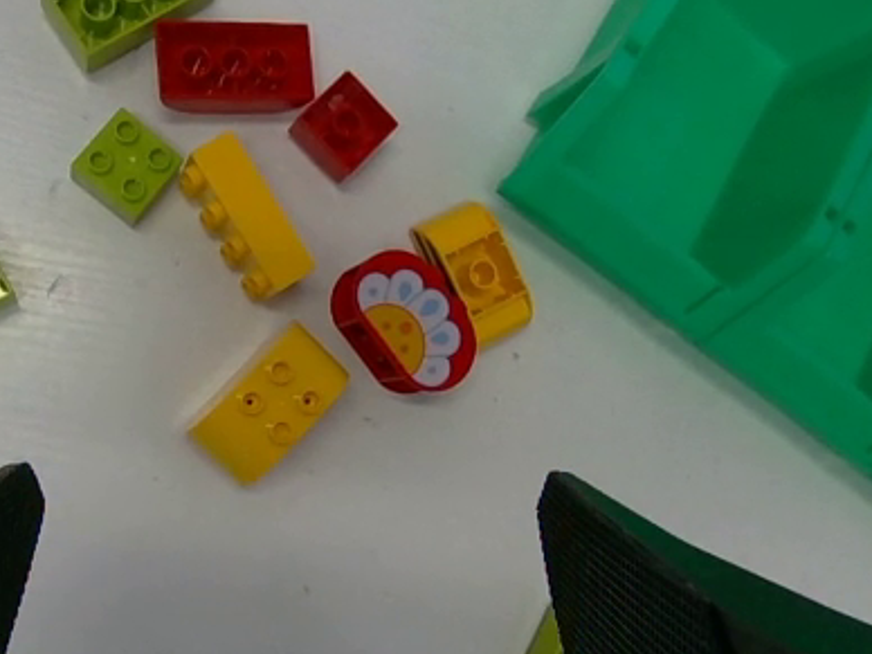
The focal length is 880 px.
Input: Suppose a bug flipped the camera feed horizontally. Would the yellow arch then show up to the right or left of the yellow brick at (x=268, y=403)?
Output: left
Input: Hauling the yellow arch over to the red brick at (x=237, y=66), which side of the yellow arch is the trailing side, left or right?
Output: right
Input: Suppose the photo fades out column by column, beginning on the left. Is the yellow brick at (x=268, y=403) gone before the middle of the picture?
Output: yes
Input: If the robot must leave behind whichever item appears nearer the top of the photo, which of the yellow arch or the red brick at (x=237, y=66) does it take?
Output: the yellow arch
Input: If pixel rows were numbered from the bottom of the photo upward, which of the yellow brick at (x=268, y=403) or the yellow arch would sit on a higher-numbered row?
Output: the yellow arch
